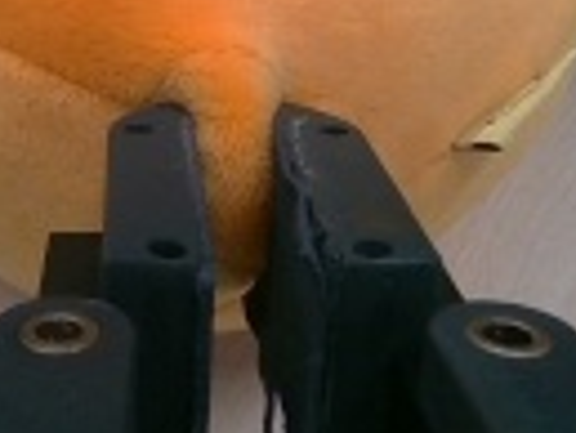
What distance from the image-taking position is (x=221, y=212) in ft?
0.316

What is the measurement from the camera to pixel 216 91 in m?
0.098

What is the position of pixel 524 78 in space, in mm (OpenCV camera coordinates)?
(30, -18, 130)

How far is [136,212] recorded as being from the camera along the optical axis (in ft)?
0.266

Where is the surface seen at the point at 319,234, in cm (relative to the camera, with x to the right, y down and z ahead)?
(0.2, 0.1, 8.1)

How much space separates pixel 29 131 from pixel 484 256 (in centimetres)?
10.8

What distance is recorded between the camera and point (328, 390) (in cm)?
8.0

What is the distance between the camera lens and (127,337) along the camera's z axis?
0.227 ft

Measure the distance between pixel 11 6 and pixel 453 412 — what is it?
6.2 cm

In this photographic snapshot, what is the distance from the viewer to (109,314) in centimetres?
6.9

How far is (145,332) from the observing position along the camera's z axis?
0.251ft

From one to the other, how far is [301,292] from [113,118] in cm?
3.2

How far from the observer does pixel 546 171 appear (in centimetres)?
20.5

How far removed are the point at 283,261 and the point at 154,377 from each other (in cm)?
1.8

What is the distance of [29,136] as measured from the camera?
0.107m

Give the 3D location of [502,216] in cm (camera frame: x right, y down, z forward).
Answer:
(4.1, 0.0, 19.7)
